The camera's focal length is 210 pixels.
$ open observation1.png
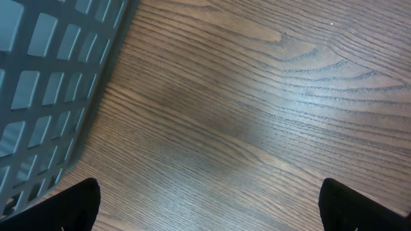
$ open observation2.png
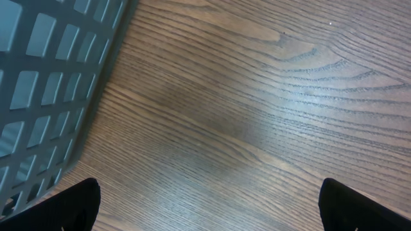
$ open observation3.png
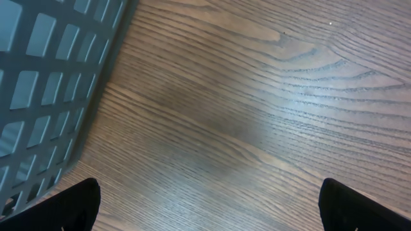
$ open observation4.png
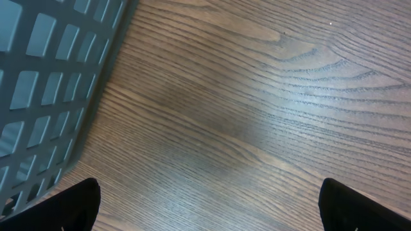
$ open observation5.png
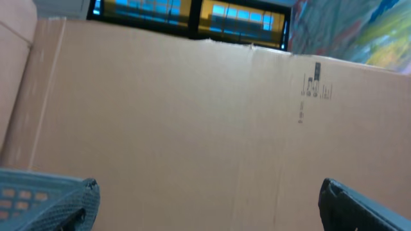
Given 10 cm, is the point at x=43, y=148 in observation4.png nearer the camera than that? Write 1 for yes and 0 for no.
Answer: 0
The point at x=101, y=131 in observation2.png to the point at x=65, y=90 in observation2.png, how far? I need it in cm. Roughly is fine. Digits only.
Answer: 9
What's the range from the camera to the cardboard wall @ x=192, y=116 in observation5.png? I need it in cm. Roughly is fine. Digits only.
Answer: 69
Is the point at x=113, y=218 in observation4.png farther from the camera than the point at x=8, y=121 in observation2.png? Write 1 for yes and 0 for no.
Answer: 1
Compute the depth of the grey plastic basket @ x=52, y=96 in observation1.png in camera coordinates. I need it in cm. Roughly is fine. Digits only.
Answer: 16
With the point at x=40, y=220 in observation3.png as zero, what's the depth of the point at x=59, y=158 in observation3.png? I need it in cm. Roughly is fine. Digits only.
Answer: 16
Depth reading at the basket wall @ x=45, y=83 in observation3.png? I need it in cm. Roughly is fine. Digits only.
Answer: 15
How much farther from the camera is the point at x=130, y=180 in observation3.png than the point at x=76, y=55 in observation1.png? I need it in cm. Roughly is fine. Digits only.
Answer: 10
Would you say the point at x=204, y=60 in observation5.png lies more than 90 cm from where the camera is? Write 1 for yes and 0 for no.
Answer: 0
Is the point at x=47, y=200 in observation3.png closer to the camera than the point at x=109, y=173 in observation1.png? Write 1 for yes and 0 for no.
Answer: 1
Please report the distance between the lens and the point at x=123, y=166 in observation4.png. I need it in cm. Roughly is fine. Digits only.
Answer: 26
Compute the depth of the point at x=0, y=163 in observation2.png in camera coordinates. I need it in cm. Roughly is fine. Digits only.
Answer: 15
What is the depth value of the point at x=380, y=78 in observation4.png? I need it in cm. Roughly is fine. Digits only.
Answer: 21
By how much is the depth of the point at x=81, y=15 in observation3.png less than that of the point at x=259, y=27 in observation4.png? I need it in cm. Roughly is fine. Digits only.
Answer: 6
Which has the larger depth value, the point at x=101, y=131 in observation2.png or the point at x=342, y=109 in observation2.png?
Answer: point at x=101, y=131 in observation2.png
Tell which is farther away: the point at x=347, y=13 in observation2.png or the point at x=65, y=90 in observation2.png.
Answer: point at x=347, y=13 in observation2.png
